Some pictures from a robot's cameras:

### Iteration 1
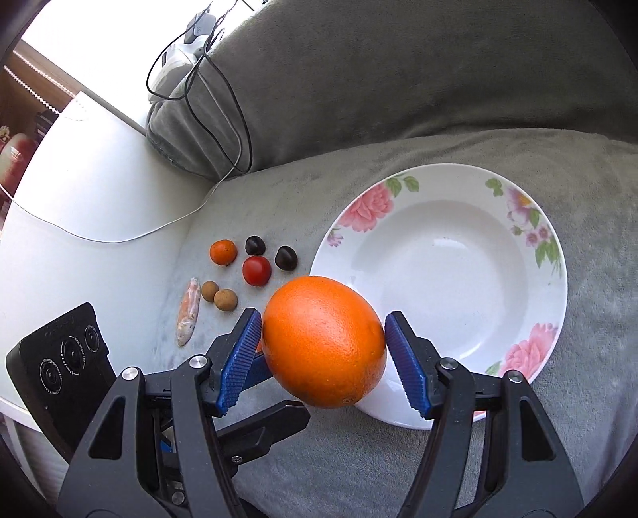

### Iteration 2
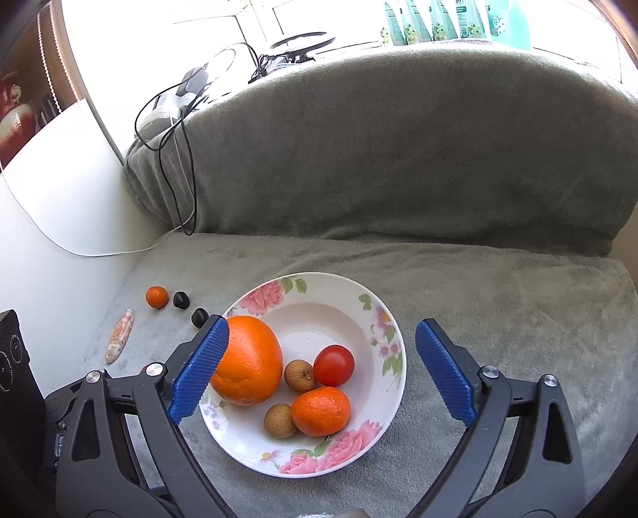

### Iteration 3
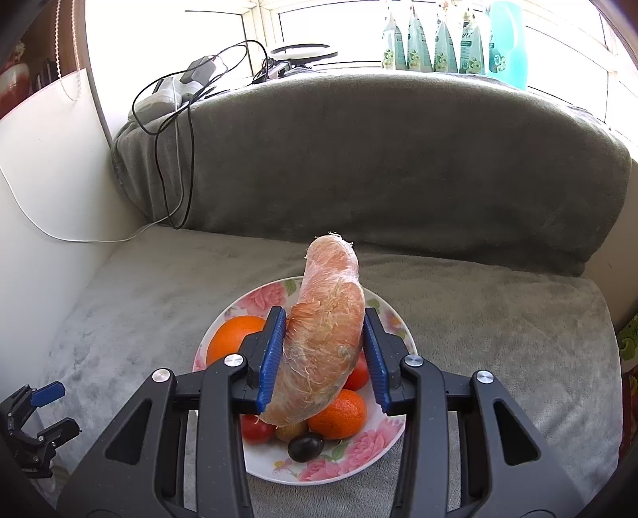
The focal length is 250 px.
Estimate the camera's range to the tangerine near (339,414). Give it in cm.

12.8

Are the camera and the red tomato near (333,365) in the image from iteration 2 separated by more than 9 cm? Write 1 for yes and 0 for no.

1

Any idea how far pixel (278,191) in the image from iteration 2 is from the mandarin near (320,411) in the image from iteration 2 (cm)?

24.6

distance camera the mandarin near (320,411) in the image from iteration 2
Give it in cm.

13.1

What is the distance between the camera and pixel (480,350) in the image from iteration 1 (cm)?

11.7

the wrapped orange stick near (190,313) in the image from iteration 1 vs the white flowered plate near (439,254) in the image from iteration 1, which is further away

wrapped orange stick

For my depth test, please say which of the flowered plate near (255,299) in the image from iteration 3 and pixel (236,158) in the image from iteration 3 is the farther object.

pixel (236,158) in the image from iteration 3

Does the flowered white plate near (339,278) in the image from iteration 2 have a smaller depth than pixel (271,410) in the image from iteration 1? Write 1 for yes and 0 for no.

0

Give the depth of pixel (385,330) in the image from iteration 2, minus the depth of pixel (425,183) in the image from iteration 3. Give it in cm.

-5.6

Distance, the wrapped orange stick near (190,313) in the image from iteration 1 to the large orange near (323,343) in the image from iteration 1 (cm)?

27.7

